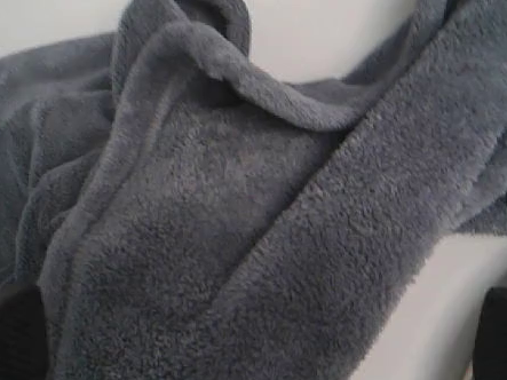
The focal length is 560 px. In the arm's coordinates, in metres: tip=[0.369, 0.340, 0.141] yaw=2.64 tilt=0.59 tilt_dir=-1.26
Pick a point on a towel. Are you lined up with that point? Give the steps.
Towel: pixel (223, 226)
Going straight down, the gripper lands at: (364, 302)
Gap right in the picture ≈ -0.054 m
Gap up in the picture ≈ 0.026 m
Picture right, in the arm's axes = (cos(yaw), sin(yaw)) = (cos(2.64), sin(2.64)) = (-0.877, 0.481)
Picture up, in the arm's axes = (-sin(yaw), cos(yaw)) = (-0.481, -0.877)
Move = gap right × picture right + gap up × picture up = -0.054 × (-0.877, 0.481) + 0.026 × (-0.481, -0.877) = (0.035, -0.049) m
Target = tip + move = (0.369, 0.340) + (0.035, -0.049) = (0.404, 0.291) m
Distance to move = √(0.035² + (-0.049)²) = 0.060 m
Lined up (within 0.02 m)? 0.060 ≥ 0.02, so no
